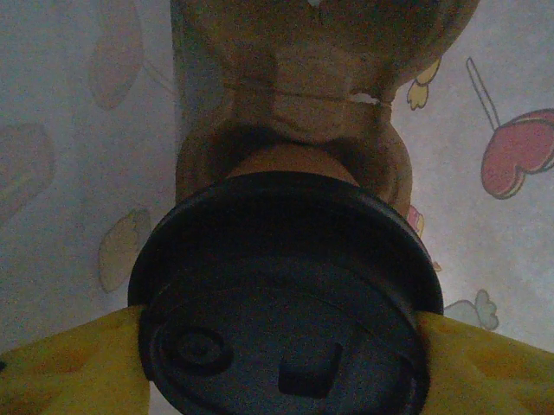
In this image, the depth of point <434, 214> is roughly 15 centimeters.
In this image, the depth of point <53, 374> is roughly 6 centimeters.
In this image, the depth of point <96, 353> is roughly 7 centimeters.
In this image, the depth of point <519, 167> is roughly 11 centimeters.
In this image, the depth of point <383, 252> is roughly 8 centimeters.
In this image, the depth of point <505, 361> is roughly 7 centimeters.
